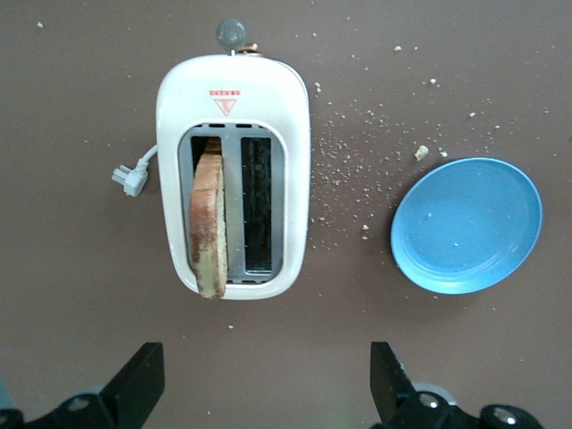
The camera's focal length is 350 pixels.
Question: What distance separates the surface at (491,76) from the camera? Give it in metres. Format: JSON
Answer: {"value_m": 0.412}

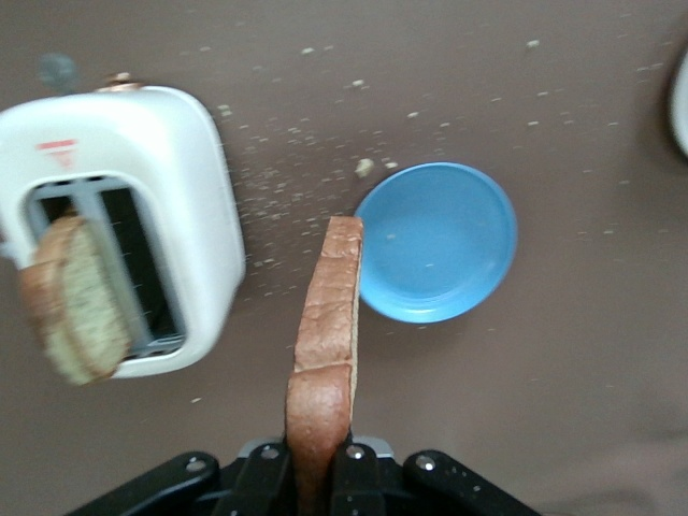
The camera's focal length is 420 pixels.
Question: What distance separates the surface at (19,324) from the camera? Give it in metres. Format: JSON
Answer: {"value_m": 0.487}

